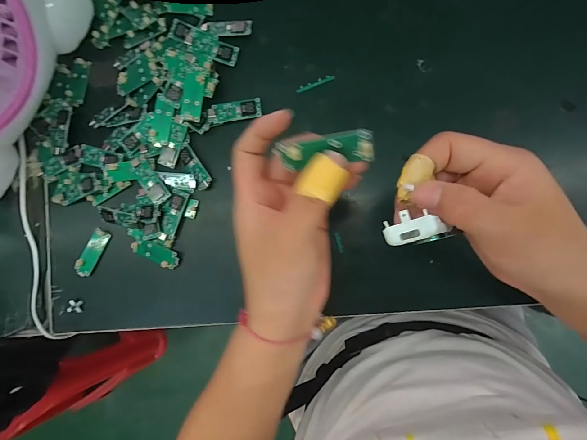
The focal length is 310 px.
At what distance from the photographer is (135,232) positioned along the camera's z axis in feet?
1.00

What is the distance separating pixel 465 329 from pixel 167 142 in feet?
1.23

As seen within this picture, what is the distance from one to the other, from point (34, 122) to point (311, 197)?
34.1 centimetres

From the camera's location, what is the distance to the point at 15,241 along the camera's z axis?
31.9 centimetres

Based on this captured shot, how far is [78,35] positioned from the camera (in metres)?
0.32

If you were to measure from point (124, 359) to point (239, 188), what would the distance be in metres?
1.02

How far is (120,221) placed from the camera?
0.31 m

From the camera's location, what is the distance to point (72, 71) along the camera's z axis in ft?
1.07

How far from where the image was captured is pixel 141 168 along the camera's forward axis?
0.30m

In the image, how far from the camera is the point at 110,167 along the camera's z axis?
30.4cm

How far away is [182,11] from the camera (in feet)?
1.01

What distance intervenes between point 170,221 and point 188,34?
184 mm

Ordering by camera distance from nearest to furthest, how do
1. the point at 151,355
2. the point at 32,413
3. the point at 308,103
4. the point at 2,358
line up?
the point at 308,103 < the point at 2,358 < the point at 32,413 < the point at 151,355

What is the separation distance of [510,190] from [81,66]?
403 millimetres

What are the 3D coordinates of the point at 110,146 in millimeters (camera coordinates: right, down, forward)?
(-187, -75, 312)

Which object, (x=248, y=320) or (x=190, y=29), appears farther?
(x=190, y=29)

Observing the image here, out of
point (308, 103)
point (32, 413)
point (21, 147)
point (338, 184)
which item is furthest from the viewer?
point (32, 413)

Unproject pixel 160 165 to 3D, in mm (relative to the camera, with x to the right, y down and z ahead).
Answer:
(-135, -55, 307)

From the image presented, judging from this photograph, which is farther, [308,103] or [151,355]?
[151,355]

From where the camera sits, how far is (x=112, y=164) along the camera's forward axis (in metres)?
0.30

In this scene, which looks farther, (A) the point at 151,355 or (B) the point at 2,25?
(A) the point at 151,355

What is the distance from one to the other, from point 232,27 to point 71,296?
319 mm

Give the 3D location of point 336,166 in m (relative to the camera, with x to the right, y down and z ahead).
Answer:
(0.023, -0.028, 0.159)
